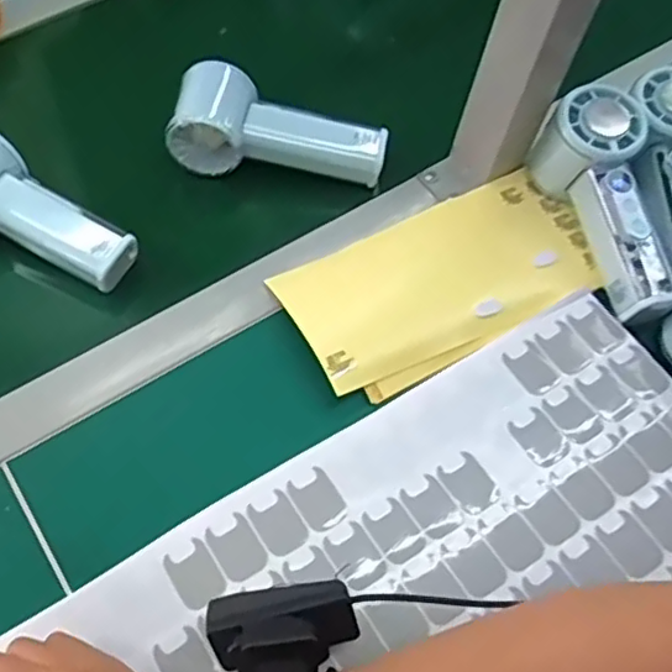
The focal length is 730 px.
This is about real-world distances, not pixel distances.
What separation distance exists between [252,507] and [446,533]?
10.9 centimetres

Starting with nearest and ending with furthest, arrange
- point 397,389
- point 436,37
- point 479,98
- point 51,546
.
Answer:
1. point 51,546
2. point 397,389
3. point 479,98
4. point 436,37

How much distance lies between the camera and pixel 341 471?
0.42 m

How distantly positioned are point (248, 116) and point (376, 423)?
0.24 metres

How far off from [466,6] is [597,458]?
1.890 ft

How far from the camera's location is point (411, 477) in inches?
16.66

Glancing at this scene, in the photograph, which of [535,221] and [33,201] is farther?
[535,221]

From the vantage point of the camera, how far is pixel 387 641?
0.38m

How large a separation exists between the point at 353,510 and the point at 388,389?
0.275 ft

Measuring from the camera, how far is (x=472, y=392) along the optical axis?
45.2 cm

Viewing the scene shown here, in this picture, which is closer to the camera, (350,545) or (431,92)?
(350,545)

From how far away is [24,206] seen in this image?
470 millimetres

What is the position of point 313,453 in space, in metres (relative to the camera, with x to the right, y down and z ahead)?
(-0.015, 0.069, 0.420)

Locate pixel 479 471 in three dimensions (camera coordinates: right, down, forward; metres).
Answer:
(0.082, 0.080, 0.431)

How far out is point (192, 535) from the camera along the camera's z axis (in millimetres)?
385

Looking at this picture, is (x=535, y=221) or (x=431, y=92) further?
(x=431, y=92)

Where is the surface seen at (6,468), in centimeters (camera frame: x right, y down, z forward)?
(-19.8, 8.0, 41.1)

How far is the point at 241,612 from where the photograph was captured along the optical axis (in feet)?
1.11

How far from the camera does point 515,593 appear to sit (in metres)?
0.40

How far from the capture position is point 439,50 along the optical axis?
88.7 cm

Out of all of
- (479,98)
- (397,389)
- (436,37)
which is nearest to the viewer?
(397,389)

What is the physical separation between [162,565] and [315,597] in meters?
0.09

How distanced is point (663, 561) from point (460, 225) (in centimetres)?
24.6
